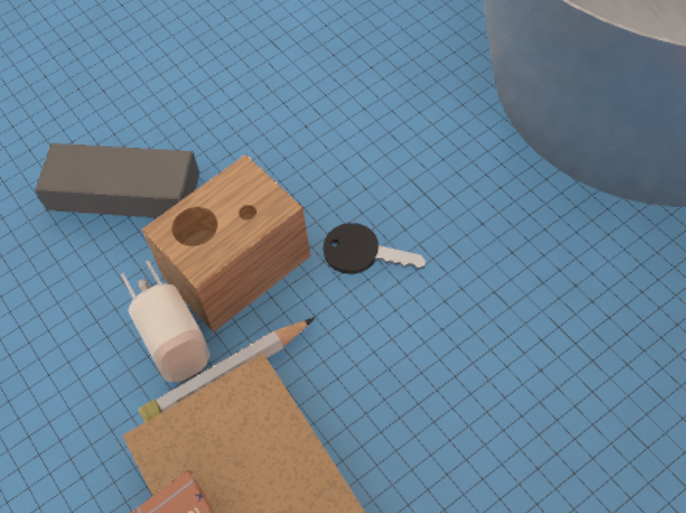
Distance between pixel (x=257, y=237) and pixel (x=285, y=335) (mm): 48
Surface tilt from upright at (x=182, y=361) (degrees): 0
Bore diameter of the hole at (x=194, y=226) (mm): 21
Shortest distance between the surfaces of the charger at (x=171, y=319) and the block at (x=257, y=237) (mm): 4
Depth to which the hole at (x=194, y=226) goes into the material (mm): 20
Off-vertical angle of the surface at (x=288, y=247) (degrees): 0
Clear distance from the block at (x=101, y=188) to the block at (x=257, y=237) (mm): 17
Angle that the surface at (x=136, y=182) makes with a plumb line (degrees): 90
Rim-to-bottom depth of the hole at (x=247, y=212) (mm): 8
